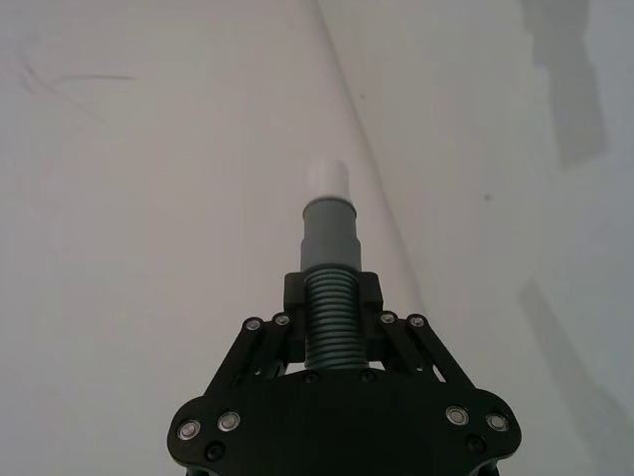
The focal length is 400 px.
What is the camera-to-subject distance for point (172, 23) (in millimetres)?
539

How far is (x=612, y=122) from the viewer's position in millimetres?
196

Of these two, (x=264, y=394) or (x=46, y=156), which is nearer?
(x=264, y=394)

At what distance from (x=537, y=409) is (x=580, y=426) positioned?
0.030 m

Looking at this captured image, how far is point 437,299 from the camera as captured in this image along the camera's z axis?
1.136ft

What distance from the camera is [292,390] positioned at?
0.333 feet

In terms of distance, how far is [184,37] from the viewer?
0.536m

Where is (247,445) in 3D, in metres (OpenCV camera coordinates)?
(-0.016, 0.047, 0.088)

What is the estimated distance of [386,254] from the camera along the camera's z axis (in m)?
0.433

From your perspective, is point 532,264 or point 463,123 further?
point 463,123

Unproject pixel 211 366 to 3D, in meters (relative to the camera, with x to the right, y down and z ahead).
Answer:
(-0.108, 0.131, 0.401)

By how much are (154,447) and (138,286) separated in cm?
16.0

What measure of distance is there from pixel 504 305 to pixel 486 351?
0.140 feet

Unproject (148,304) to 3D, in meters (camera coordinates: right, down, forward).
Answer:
(-0.178, 0.070, 0.416)

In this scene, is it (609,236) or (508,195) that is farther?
(508,195)

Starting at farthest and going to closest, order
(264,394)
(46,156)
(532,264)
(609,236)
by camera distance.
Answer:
(46,156) > (532,264) > (609,236) > (264,394)

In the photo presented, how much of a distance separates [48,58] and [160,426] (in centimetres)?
45.3

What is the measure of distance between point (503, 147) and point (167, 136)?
0.385 meters

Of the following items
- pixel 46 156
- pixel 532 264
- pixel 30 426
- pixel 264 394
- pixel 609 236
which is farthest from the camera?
pixel 46 156

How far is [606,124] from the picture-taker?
199mm

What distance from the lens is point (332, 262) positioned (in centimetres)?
15.8

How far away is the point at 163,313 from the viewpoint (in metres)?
0.414

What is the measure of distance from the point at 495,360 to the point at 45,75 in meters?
0.572
